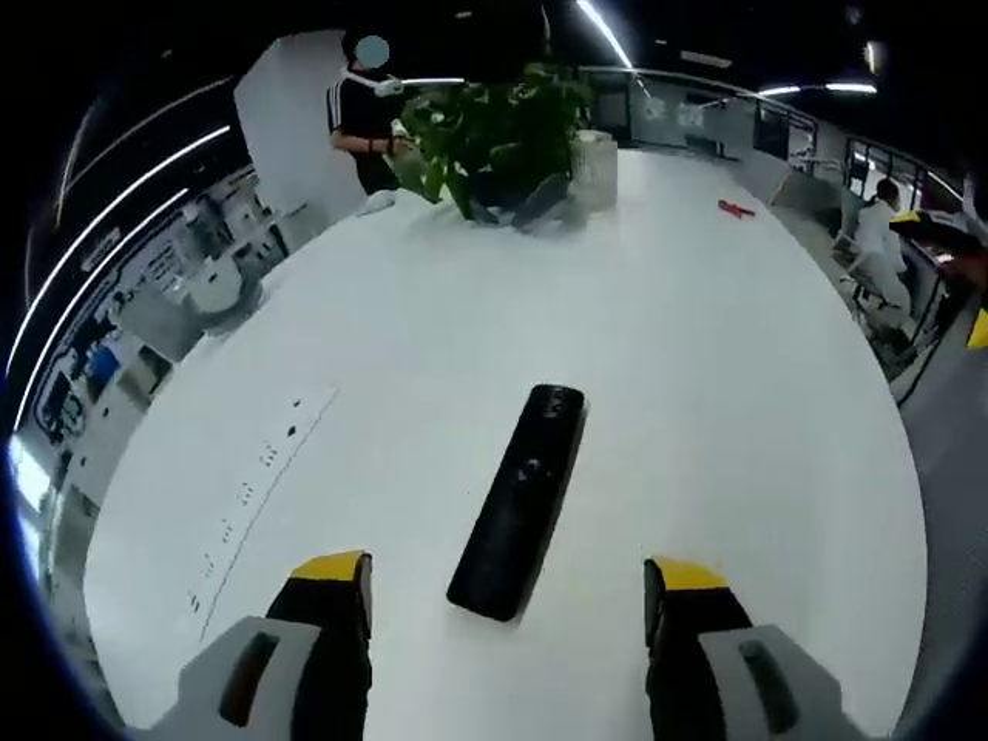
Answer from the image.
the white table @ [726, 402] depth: 9 inches
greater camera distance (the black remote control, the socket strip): the socket strip
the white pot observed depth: 17 inches
